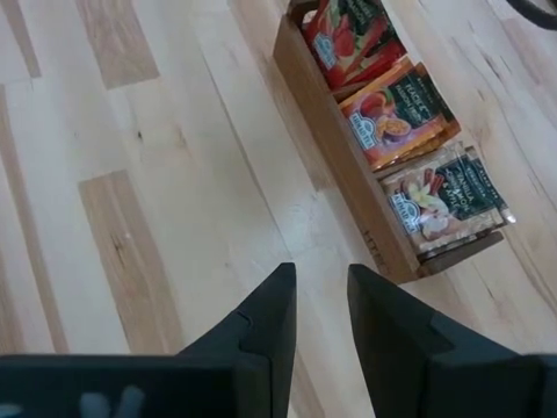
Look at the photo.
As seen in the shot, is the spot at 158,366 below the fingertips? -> yes
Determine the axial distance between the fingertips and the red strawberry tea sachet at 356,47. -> 23.8 centimetres
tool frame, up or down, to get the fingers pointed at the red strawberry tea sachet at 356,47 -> up
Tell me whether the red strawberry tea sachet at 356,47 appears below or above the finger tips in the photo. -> above
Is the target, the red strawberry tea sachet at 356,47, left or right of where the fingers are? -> right
